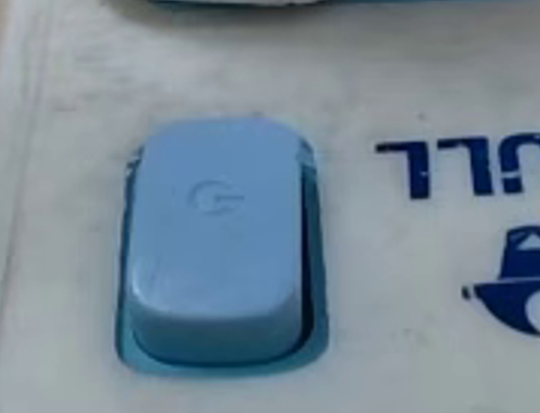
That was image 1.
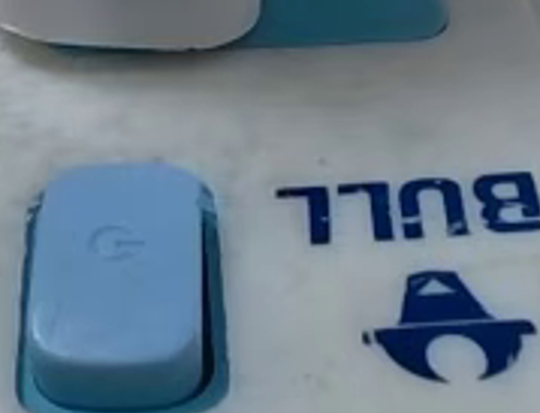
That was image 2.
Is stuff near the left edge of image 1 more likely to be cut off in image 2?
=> yes
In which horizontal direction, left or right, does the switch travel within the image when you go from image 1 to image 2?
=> left
